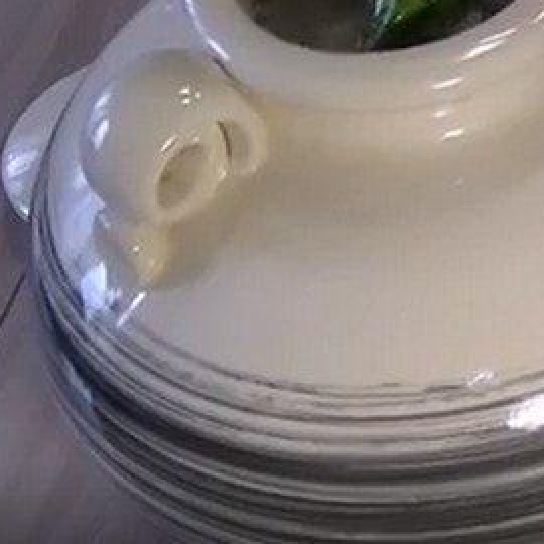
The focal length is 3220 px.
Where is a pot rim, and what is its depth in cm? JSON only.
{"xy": [414, 63], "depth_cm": 88.2}
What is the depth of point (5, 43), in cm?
125.5
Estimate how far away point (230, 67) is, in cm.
89.7
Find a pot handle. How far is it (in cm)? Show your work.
Pixel: (164, 152)
Edge pixels: (115, 254), (208, 59)
Size in the image = sqrt((208 - 115)^2 + (254 - 59)^2) = 216 px
Real size ≈ 6.0 cm
Distance from the camera = focal length * real size / size in the image = 3220 * 6.0 / 216 = 89.4 cm
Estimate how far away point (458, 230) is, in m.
0.90
